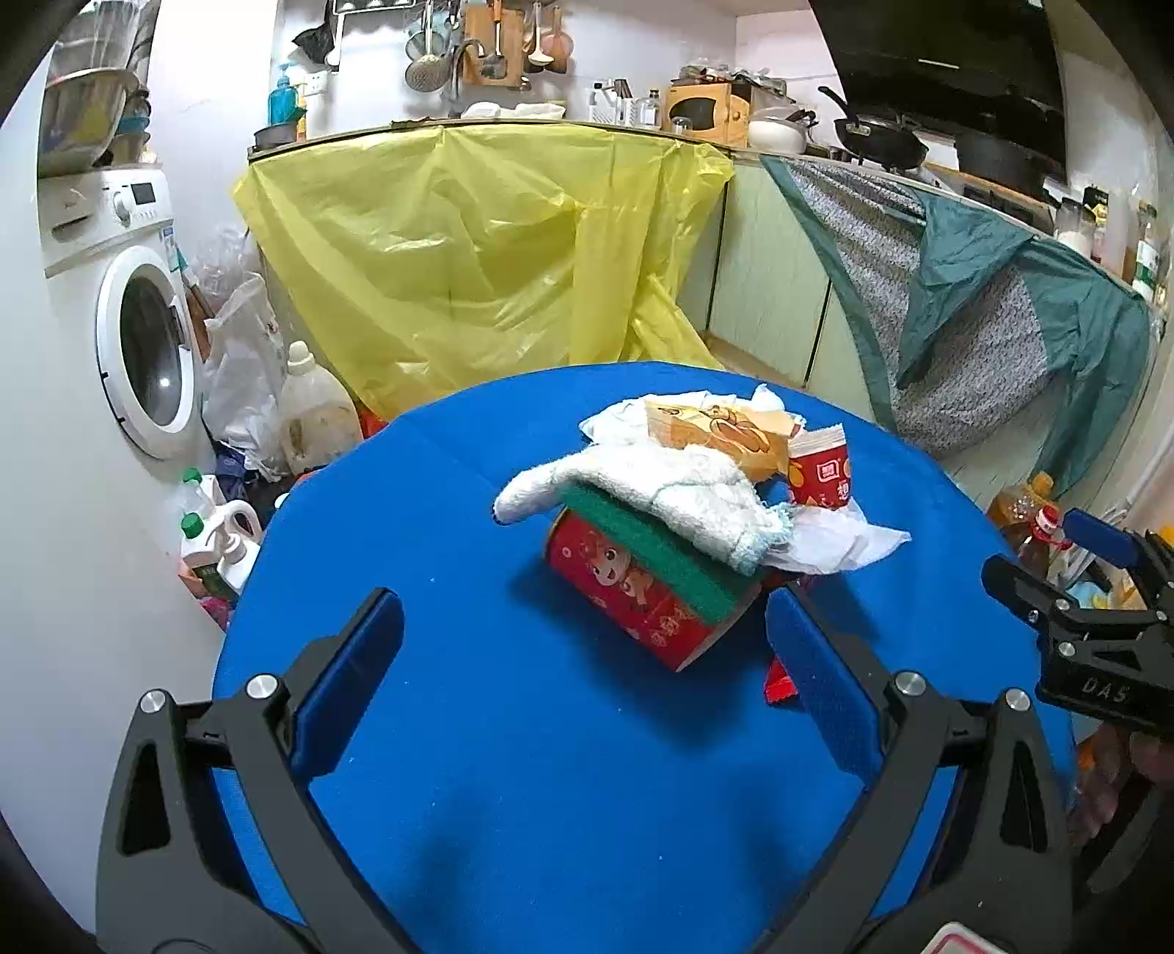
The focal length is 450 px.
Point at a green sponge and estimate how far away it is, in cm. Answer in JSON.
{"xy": [703, 584], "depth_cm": 13.8}
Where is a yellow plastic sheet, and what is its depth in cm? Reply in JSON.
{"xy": [442, 260], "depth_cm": 94.4}
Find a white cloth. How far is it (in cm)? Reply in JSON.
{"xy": [695, 488], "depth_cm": 15.8}
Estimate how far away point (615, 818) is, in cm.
12.9
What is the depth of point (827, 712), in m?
0.07
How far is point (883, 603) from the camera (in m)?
0.21
